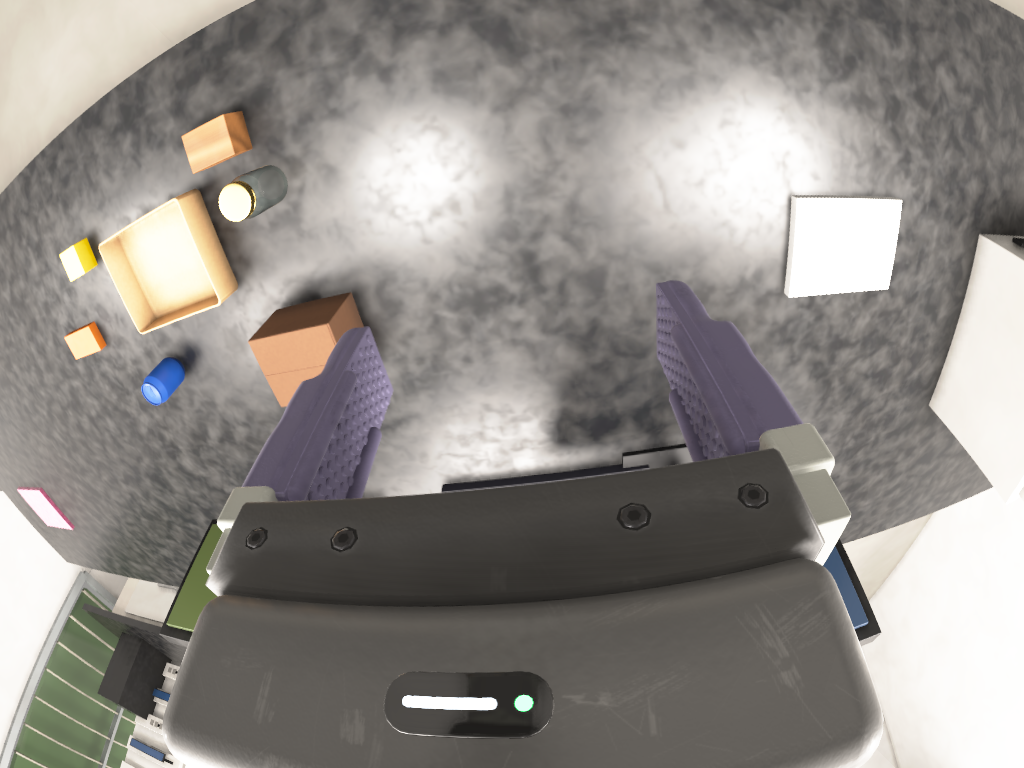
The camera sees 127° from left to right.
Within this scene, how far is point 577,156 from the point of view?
20.97 inches

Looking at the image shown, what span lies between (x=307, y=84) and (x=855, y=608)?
3.482 feet

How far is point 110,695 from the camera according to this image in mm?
1569

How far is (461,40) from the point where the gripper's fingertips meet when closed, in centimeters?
49.9

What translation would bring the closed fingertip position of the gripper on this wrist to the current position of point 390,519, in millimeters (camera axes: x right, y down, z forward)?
(-20, 36, -86)

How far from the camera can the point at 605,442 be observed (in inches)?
32.00

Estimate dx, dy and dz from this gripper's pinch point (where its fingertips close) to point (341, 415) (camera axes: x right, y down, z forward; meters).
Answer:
(-0.047, 0.024, -0.034)

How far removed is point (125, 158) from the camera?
49.2cm

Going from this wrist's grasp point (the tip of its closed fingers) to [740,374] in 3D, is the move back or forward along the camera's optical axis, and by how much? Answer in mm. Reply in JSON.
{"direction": "back", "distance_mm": 59}

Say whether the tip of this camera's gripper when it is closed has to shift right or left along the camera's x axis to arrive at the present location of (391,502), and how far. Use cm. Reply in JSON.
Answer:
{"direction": "left", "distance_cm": 2.0}

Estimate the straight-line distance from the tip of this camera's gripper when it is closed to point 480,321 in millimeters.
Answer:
530

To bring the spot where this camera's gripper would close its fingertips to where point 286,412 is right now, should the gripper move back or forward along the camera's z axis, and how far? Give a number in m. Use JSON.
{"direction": "back", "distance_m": 0.038}

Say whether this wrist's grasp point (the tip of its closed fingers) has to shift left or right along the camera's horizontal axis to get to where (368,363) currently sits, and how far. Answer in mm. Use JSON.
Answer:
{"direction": "left", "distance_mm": 48}

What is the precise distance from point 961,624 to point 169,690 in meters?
5.55

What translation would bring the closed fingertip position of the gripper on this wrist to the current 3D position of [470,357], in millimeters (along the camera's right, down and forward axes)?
(-66, -26, 559)

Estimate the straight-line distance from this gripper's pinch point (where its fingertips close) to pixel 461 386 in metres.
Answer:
0.60

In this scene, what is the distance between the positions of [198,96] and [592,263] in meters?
0.63

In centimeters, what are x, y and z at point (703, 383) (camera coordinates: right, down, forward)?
(4.3, 0.0, 9.7)

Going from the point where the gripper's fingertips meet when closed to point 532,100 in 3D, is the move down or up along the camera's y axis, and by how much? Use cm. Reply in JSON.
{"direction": "up", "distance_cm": 33.3}

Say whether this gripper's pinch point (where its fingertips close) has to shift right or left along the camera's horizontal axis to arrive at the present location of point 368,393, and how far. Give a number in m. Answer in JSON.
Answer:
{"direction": "left", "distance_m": 0.047}
